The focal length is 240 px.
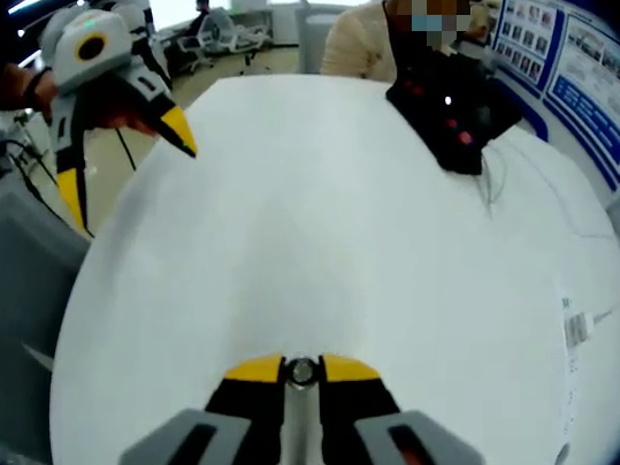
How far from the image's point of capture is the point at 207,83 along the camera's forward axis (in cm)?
230.4

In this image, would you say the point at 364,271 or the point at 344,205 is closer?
the point at 364,271

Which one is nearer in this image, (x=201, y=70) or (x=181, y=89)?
(x=181, y=89)

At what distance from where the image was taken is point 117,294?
6.62 inches

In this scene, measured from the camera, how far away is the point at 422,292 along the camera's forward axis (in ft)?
0.592

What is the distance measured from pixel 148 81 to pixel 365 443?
0.263 m

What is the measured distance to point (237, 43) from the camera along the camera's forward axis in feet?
5.685

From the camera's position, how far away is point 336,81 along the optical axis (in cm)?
42.6

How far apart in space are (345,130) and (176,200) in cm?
23.2

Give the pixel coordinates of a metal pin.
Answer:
[299, 374]

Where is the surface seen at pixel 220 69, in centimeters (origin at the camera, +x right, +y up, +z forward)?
(-120.6, 226.0, 261.1)

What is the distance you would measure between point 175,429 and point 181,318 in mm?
138

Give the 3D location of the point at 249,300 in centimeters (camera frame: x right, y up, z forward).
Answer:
(-4.6, -5.2, 17.5)

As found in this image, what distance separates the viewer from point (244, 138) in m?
0.295

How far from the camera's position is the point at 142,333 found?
151 mm

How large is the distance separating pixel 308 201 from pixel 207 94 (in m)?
0.359

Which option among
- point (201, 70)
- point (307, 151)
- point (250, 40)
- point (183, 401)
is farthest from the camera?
point (201, 70)

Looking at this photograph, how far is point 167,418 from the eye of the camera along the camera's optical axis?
11.5cm
